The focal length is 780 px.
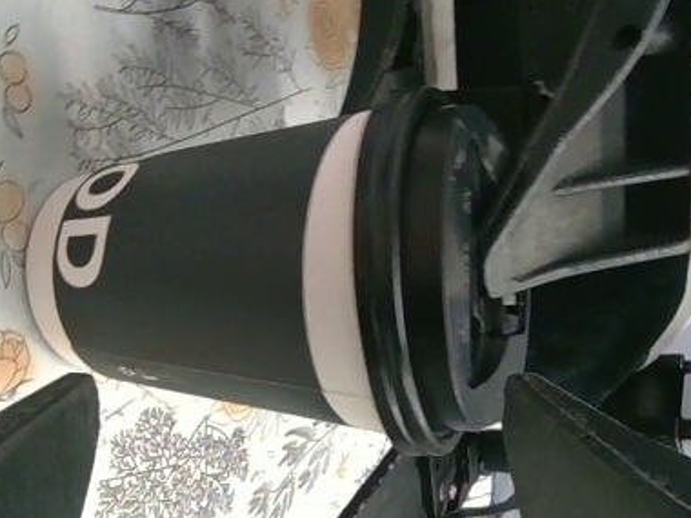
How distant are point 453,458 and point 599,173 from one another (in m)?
0.333

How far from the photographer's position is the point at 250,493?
317mm

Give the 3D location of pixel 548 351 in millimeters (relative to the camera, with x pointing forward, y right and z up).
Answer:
(438, 112, -52)

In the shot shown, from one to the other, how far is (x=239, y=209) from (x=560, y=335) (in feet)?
0.983

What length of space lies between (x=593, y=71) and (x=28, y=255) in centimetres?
16.3

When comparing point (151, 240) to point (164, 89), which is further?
point (164, 89)

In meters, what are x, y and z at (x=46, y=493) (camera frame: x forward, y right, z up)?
(0.117, -0.046, -0.036)

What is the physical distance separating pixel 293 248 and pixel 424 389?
4.1cm

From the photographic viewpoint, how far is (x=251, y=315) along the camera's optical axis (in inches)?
6.87

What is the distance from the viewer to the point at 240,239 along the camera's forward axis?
6.93 inches

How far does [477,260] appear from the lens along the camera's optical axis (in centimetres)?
18.8

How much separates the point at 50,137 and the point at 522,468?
16.1 cm

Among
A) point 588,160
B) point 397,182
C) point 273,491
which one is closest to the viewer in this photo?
point 397,182

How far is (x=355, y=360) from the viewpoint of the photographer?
16.5cm

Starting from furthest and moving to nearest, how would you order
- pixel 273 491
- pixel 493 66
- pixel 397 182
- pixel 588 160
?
pixel 273 491
pixel 493 66
pixel 588 160
pixel 397 182

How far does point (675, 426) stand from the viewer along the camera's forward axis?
0.469 m

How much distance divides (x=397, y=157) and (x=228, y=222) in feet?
0.140

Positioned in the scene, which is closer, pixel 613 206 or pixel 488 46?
pixel 613 206

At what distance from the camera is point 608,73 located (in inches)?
8.31

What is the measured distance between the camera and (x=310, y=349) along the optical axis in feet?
0.556

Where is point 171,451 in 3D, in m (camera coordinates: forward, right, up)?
(0.272, -0.061, -0.068)

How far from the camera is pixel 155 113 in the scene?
26.5 cm
